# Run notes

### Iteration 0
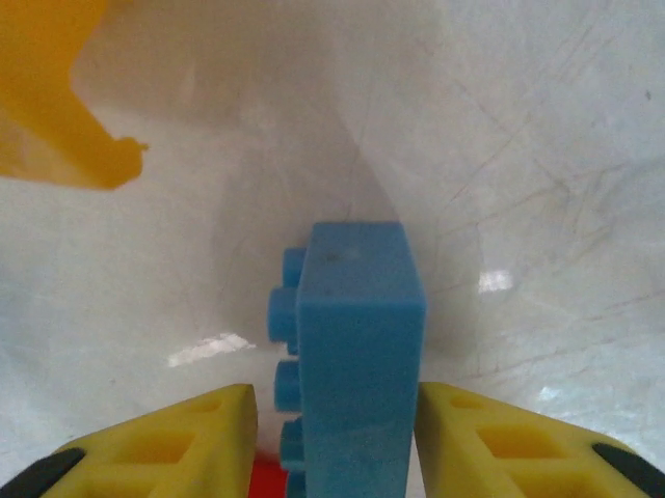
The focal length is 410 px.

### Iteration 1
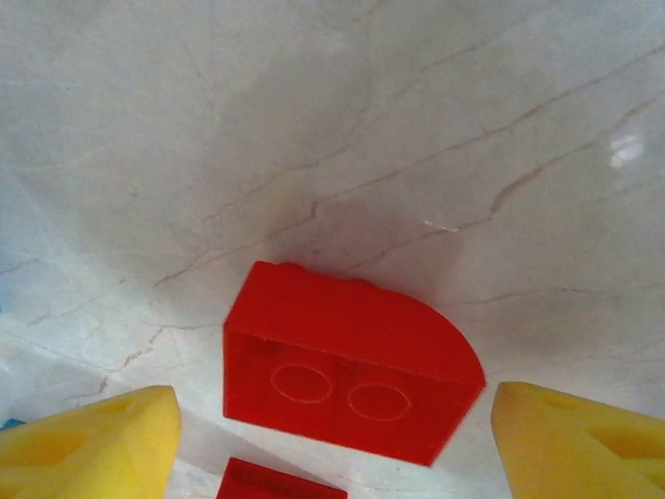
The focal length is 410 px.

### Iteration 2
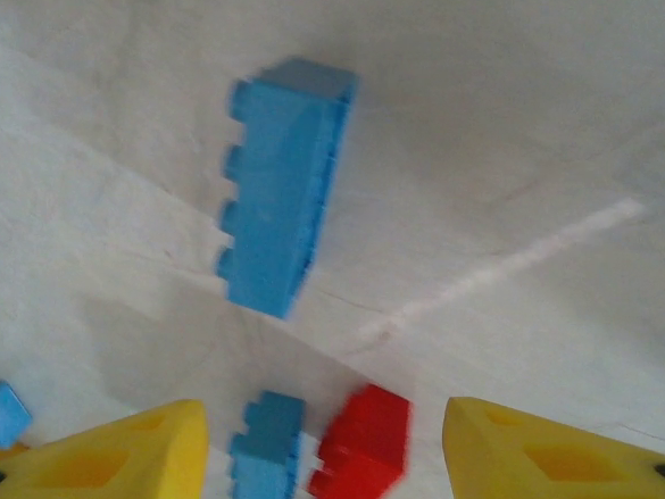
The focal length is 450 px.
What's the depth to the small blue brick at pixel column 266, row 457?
Maybe 16.6 centimeters.
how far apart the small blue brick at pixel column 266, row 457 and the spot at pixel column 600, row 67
About 16.1 centimeters apart.
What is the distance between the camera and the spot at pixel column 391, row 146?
Maybe 12.7 centimeters.
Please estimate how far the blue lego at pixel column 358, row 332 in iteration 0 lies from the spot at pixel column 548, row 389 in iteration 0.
7.1 centimeters or so.
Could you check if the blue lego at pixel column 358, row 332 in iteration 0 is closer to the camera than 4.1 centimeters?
No
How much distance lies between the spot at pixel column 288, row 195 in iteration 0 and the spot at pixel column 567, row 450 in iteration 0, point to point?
Best guess: 6.6 centimeters.
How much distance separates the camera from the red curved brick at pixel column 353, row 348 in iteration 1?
7.3 centimeters.
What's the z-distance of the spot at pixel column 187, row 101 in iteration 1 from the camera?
Close to 7.4 centimeters.
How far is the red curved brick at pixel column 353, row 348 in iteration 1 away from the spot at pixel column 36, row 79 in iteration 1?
Looks like 7.8 centimeters.
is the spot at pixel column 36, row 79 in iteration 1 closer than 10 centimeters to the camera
Yes
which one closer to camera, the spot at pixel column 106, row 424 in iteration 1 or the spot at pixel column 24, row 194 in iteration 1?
The nearer one is the spot at pixel column 106, row 424 in iteration 1.
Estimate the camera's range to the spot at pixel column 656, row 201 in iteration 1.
7.1 centimeters, roughly.
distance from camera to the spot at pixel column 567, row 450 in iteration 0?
It's 6.1 centimeters away.
